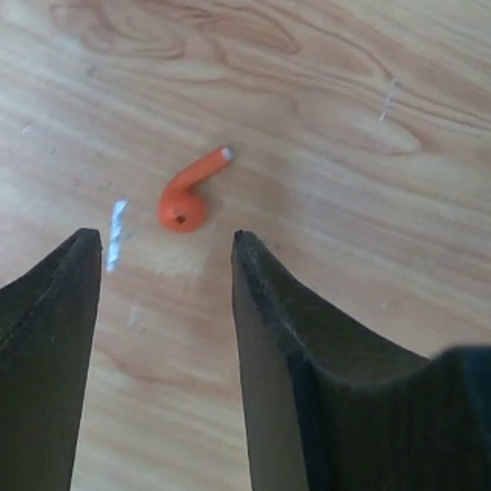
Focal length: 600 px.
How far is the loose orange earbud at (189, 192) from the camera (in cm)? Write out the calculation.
Actual size ≈ 2.8 cm
Endpoints: (173, 231), (205, 155)
Size in pixels = sqrt((205 - 173)^2 + (231 - 155)^2) = 82 px
Depth = focal length * actual size / size in pixels = 600 * 2.8 / 82 = 20.5 cm
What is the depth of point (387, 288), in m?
0.206
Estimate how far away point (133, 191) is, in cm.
20.7
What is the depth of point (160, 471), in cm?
22.4
